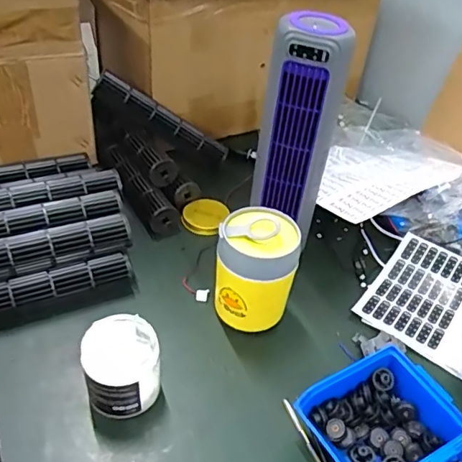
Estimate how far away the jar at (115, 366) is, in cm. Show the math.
Edge pixels: (121, 313), (121, 419)
True span ≈ 10.7 cm
Apparent span = 419 − 313 = 106 px
Focal length ≈ 500 px
Depth = focal length × true span ÷ apparent span = 500 × 10.7 ÷ 106 = 50.5 cm
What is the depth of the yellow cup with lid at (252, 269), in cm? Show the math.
Edge pixels: (258, 206), (258, 332)
True span ≈ 14.9 cm
Apparent span = 332 − 206 = 126 px
Depth = focal length × true span ÷ apparent span = 500 × 14.9 ÷ 126 = 59.1 cm
